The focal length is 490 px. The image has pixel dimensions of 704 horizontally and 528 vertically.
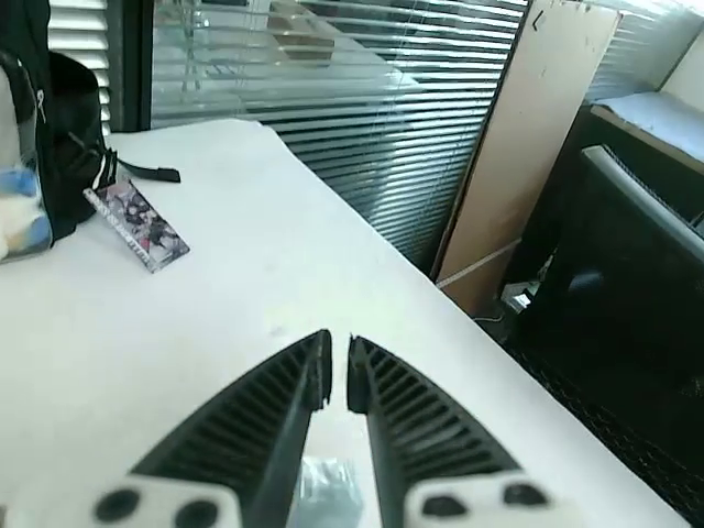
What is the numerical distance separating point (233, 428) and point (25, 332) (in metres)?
0.381

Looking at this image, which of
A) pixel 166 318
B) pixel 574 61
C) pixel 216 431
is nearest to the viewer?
pixel 216 431

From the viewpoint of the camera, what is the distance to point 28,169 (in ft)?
1.317

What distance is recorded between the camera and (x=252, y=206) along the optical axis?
588 mm

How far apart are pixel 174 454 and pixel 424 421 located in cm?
4.7

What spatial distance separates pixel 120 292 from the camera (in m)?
0.445

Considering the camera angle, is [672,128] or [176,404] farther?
[672,128]

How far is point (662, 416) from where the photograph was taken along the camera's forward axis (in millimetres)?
560

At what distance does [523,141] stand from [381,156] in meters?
0.336

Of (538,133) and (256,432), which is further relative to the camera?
(538,133)

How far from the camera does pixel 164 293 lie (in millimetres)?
457

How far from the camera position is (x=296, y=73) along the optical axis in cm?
77.2

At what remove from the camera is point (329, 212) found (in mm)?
617

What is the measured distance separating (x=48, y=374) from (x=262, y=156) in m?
0.390

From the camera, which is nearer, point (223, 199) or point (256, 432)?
point (256, 432)

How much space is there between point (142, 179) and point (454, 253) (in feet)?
2.506

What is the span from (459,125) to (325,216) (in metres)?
0.594

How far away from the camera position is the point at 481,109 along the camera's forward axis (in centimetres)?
108.9

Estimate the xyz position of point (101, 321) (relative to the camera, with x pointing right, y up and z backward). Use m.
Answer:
(-0.218, -0.048, -0.416)

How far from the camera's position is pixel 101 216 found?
50.9 centimetres

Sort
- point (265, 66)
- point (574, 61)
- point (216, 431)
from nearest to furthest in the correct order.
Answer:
1. point (216, 431)
2. point (265, 66)
3. point (574, 61)

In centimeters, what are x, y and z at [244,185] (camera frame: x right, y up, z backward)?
(-14.6, 9.8, -61.4)

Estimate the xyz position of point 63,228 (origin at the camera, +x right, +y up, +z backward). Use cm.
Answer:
(-27.9, 3.4, -46.4)
